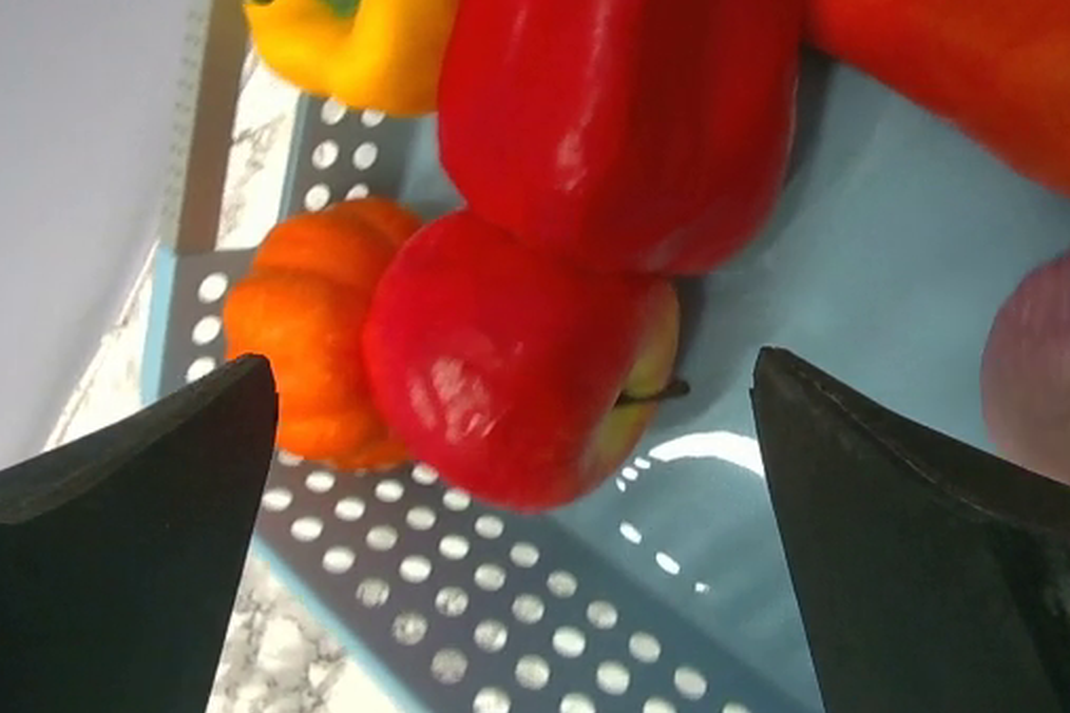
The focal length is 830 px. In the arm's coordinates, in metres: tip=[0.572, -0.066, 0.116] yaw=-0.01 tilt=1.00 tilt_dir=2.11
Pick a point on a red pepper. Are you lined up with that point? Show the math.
Red pepper: at (621, 68)
Going straight down, the gripper lands at: (743, 315)
Gap right in the image ≈ 0.008 m (as if seen from straight overhead; perspective puts the point's pixel left of the landing spot)
Gap up in the image ≈ 0.055 m
Image right, in the arm's axes = (cos(yaw), sin(yaw)) = (cos(-0.01), sin(-0.01)) = (1.000, -0.010)
Image up, in the arm's axes = (-sin(yaw), cos(yaw)) = (0.010, 1.000)
Move = gap right * image right + gap up * image up = 0.008 * (1.000, -0.010) + 0.055 * (0.010, 1.000) = (0.009, 0.055) m
Target = tip + move = (0.572, -0.066) + (0.009, 0.055) = (0.581, -0.011) m
Length of the move = sqrt(0.009^2 + 0.055^2) = 0.056 m
Lined up (within 0.02 m)? 0.056 >= 0.02, so no
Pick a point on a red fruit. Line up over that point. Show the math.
Red fruit: at (505, 351)
Going straight down, the gripper lands at: (743, 315)
Gap right in the image ≈ -0.023 m
Gap up in the image ≈ -0.002 m
Image right, in the arm's axes = (cos(yaw), sin(yaw)) = (cos(-0.01), sin(-0.01)) = (1.000, -0.010)
Image up, in the arm's axes = (-sin(yaw), cos(yaw)) = (0.010, 1.000)
Move = gap right * image right + gap up * image up = -0.023 * (1.000, -0.010) + (-0.002) * (0.010, 1.000) = (-0.023, -0.002) m
Target = tip + move = (0.572, -0.066) + (-0.023, -0.002) = (0.549, -0.068) m
Length of the move = sqrt((-0.023)^2 + (-0.002)^2) = 0.023 m
Lined up already (within 0.02 m)? 0.023 >= 0.02, so no
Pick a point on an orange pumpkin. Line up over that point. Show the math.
Orange pumpkin: at (294, 311)
Going straight down, the gripper lands at: (743, 315)
Gap right in the image ≈ -0.095 m
Gap up in the image ≈ 0.002 m
Image right, in the arm's axes = (cos(yaw), sin(yaw)) = (cos(-0.01), sin(-0.01)) = (1.000, -0.010)
Image up, in the arm's axes = (-sin(yaw), cos(yaw)) = (0.010, 1.000)
Move = gap right * image right + gap up * image up = -0.095 * (1.000, -0.010) + 0.002 * (0.010, 1.000) = (-0.095, 0.003) m
Target = tip + move = (0.572, -0.066) + (-0.095, 0.003) = (0.477, -0.063) m
Length of the move = sqrt((-0.095)^2 + 0.003^2) = 0.095 m
Lined up already (within 0.02 m)? 0.095 >= 0.02, so no
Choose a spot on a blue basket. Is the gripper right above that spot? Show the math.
Blue basket: at (621, 627)
Going straight down, the gripper lands at: (743, 315)
Gap right in the image ≈ -0.027 m
Gap up in the image ≈ -0.088 m
Image right, in the arm's axes = (cos(yaw), sin(yaw)) = (cos(-0.01), sin(-0.01)) = (1.000, -0.010)
Image up, in the arm's axes = (-sin(yaw), cos(yaw)) = (0.010, 1.000)
Move = gap right * image right + gap up * image up = -0.027 * (1.000, -0.010) + (-0.088) * (0.010, 1.000) = (-0.028, -0.088) m
Target = tip + move = (0.572, -0.066) + (-0.028, -0.088) = (0.544, -0.154) m
Length of the move = sqrt((-0.028)^2 + (-0.088)^2) = 0.092 m
Lined up (within 0.02 m)? 0.092 >= 0.02, so no
